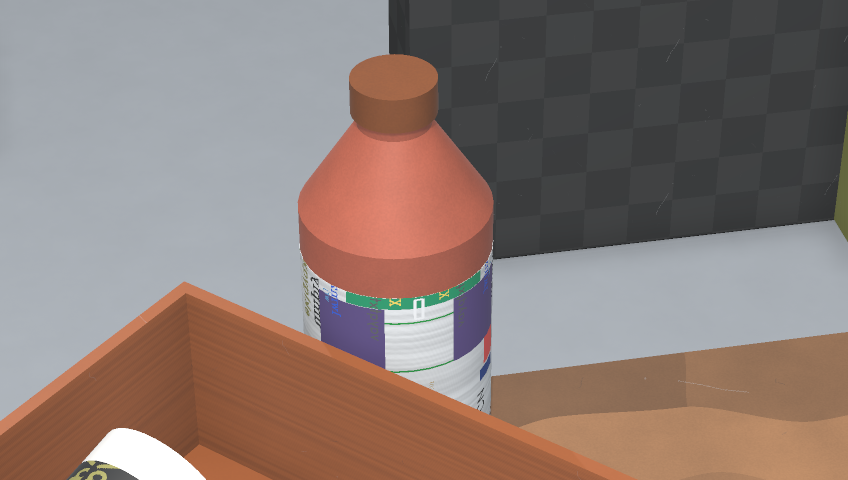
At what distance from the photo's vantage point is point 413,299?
0.729 metres

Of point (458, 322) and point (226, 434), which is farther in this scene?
point (226, 434)

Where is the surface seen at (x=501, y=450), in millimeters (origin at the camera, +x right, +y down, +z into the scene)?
(26, 70, 713)

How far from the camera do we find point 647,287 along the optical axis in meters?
2.255

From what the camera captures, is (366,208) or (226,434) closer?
(366,208)

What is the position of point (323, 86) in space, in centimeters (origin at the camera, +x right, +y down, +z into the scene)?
(-12.2, -18.6, 259.1)

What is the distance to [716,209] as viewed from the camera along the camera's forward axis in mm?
2310

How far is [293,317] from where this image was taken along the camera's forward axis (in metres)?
2.216

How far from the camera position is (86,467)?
0.686m

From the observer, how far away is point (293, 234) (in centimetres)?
233.8

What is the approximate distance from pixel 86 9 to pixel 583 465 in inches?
84.40

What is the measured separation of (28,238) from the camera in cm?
233.5

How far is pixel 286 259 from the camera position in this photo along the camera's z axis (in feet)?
7.546

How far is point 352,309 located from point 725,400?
18.1 cm

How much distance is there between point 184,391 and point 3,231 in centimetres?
159.8

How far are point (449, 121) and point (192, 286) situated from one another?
141.6cm

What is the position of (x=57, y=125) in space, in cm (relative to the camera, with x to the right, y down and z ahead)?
(-43.3, -13.5, 252.3)

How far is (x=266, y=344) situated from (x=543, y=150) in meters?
1.480

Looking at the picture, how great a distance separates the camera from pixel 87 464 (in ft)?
2.256

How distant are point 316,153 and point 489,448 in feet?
5.800

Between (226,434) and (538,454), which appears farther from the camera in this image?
(226,434)
